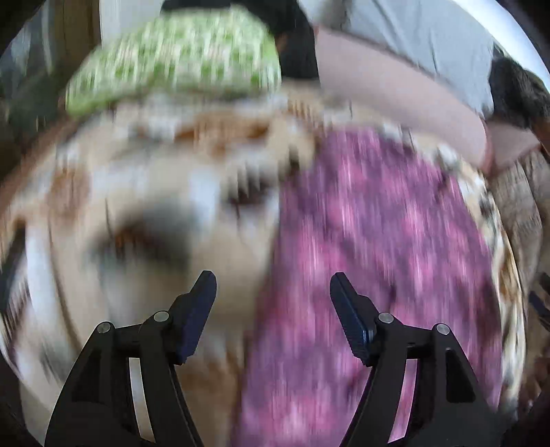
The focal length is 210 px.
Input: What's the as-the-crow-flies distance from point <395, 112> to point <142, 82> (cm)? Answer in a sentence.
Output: From point <395, 112> to point <142, 82> it is 60.3 cm.
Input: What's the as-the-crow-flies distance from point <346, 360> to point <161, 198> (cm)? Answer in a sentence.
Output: From point <346, 360> to point <161, 198> it is 27.3 cm.
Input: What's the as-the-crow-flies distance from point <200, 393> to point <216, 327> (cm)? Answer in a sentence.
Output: From point <200, 393> to point <216, 327> it is 6.5 cm.
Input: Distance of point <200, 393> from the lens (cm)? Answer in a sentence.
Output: The distance between the lens and point <200, 393> is 13.1 cm.
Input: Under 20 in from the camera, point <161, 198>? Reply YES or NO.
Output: YES
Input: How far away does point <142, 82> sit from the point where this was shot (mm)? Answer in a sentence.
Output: Point <142, 82> appears at a camera distance of 302 mm.
